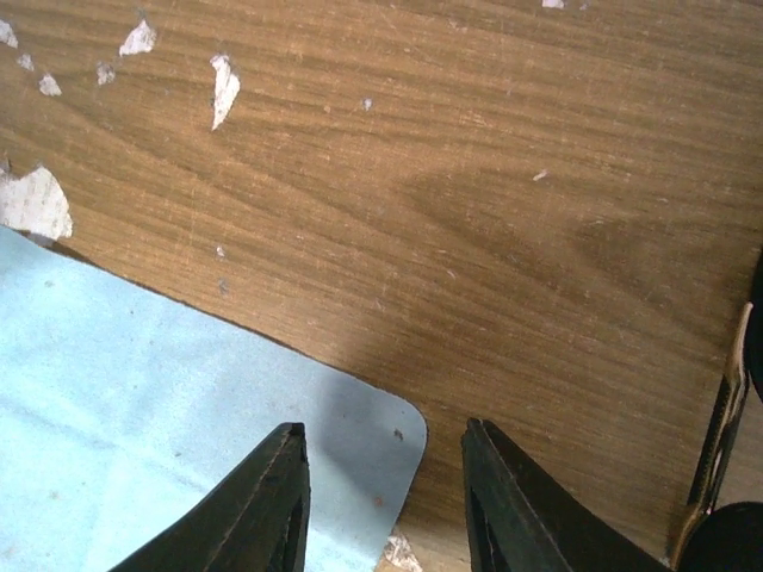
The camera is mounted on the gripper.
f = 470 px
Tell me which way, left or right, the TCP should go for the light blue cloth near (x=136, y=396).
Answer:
Left.
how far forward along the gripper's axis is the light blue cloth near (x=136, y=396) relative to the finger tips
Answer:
Roughly 2 cm.
